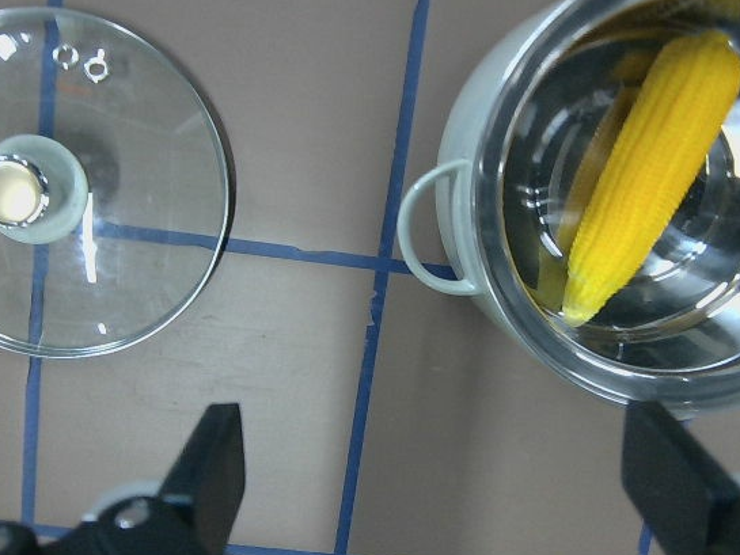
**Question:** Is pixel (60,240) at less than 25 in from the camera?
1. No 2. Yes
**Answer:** 2

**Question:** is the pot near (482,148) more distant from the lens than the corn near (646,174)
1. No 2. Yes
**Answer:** 1

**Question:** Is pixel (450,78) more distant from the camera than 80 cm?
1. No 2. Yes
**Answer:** 1

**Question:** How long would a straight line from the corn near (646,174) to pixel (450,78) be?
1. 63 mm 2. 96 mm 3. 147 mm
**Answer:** 3

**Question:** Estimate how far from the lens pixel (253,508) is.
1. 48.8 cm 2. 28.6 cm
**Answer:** 1

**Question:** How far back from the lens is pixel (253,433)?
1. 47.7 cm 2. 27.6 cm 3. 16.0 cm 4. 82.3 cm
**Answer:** 1

